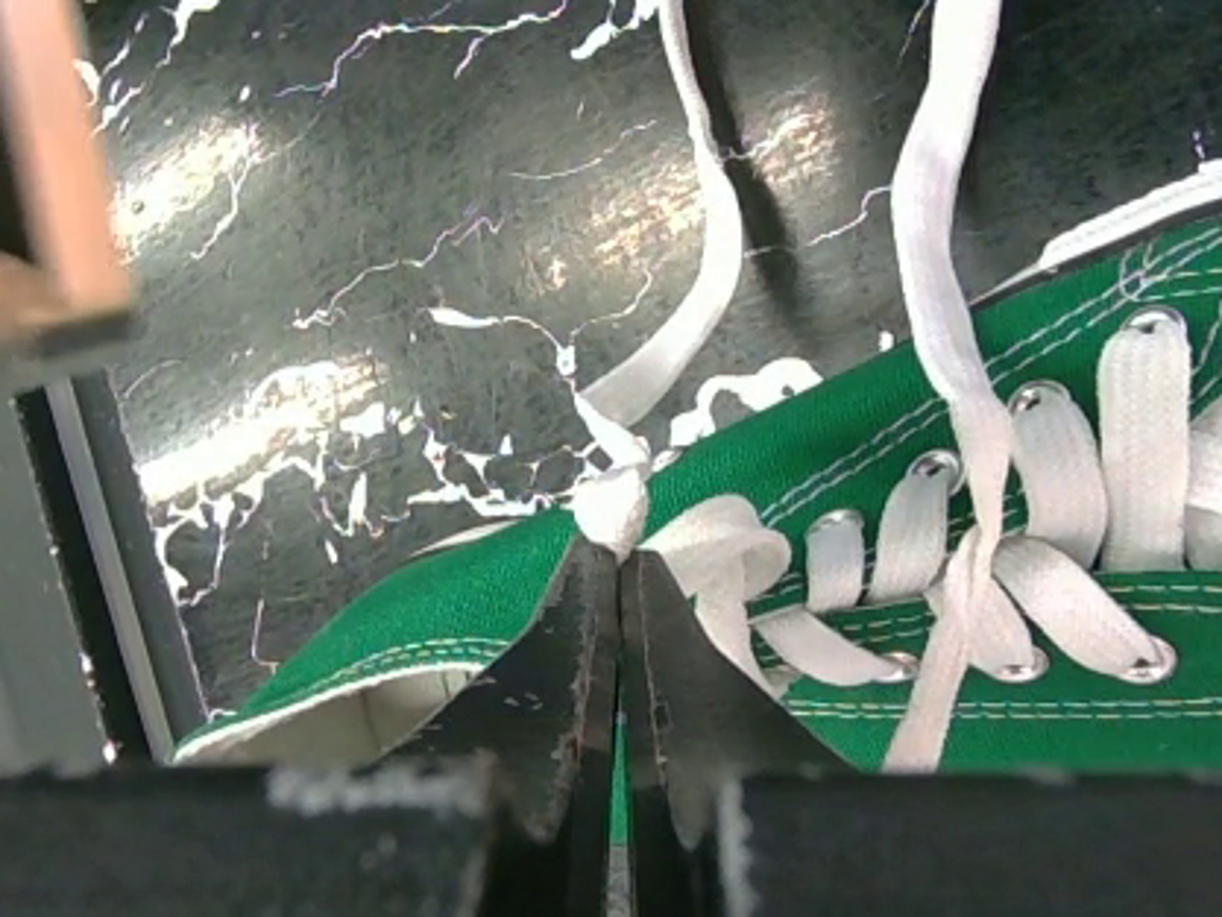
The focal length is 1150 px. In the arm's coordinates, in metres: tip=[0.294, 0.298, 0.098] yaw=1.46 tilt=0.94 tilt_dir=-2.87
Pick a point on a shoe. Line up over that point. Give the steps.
Shoe: at (1179, 505)
Spot straight below the gripper: (708, 546)
Offset right in the picture ≈ 0.065 m
Offset up in the picture ≈ 0.007 m
Picture right, in the arm's axes = (cos(yaw), sin(yaw)) = (cos(1.46), sin(1.46)) = (0.111, 0.994)
Picture up, in the arm's axes = (-sin(yaw), cos(yaw)) = (-0.994, 0.111)
Move = offset right · picture right + offset up · picture up = 0.065 · (0.111, 0.994) + 0.007 · (-0.994, 0.111) = (0.000, 0.065) m
New position = tip + move = (0.294, 0.298) + (0.000, 0.065) = (0.294, 0.363) m
Distance to move = √(0.000² + 0.065²) = 0.065 m
Lined up already (within 0.02 m)? 0.065 ≥ 0.02, so no
